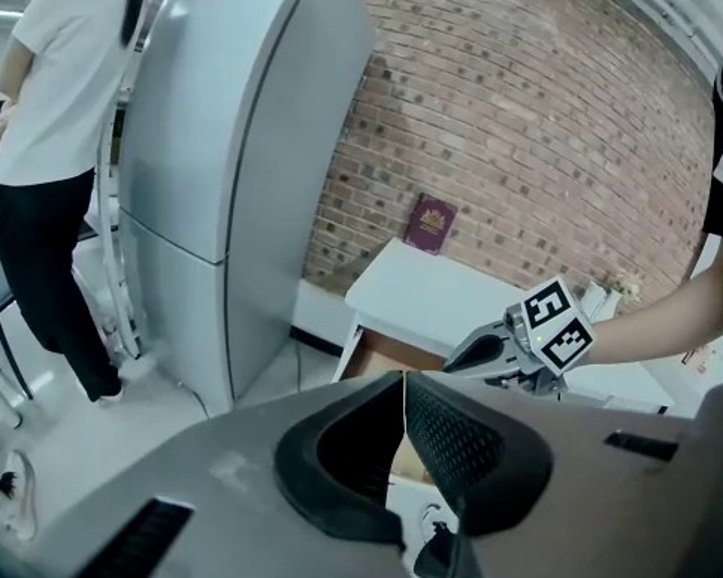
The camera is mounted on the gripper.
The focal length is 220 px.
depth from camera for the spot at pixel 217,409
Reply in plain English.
Estimated at 32.8 inches.
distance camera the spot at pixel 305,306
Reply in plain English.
Its depth is about 47.8 inches.
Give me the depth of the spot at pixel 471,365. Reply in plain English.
10.8 inches or so.
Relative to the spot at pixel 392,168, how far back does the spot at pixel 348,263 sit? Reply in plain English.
The spot at pixel 348,263 sits 9.2 inches further back.
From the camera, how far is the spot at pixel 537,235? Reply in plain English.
31.1 inches or so.
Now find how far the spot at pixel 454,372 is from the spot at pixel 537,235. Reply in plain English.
About 34.9 inches, straight-line.
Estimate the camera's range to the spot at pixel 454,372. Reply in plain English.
It's 11.0 inches away.
